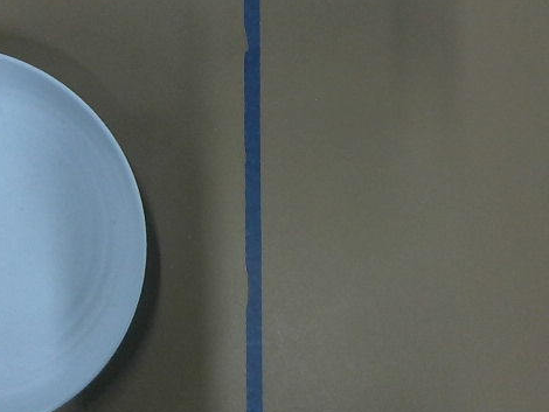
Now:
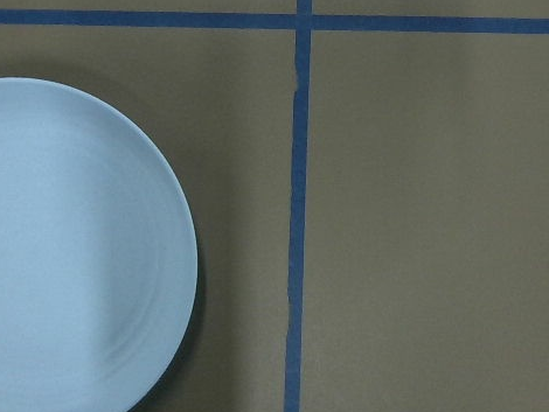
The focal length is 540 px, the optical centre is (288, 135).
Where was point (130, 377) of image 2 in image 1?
[83, 356]
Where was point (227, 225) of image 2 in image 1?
[179, 196]
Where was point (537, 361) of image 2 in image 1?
[505, 324]
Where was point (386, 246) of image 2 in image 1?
[345, 212]
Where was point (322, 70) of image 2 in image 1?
[273, 29]
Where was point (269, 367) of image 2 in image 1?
[229, 340]
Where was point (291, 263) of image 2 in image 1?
[248, 232]
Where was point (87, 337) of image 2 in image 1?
[38, 317]
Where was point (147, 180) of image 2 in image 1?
[92, 151]
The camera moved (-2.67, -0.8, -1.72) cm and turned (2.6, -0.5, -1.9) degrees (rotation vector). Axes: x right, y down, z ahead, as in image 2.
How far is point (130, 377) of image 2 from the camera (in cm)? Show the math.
In image 1: (83, 356)
Lens distortion: small
With the camera's turn undone = (83, 356) rotated by (-2.6, 0.5, 1.9) degrees = (77, 377)
Disparity in x = 77 - 130 = -53 px
Pixels from centre = 77 - 288 = -211 px
Depth = (focal length * move right - pixels from centre * move ahead) / disparity = (540 * (-2.67) - (-211) * (-1.72)) / (-53) = (-1441.8 - 362.92) / (-53) = -1804.72 / (-53) = 34.1 cm
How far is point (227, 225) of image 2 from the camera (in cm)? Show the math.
In image 1: (179, 196)
Lens distortion: small
With the camera's turn undone = (179, 196) rotated by (-2.6, 0.5, 1.9) degrees = (181, 217)
Disparity in x = 181 - 227 = -46 px
Pixels from centre = 181 - 288 = -107 px
Depth = (focal length * move right - pixels from centre * move ahead) / disparity = (540 * (-2.67) - (-107) * (-1.72)) / (-46) = (-1441.8 - 184.04) / (-46) = -1625.84 / (-46) = 35.3 cm
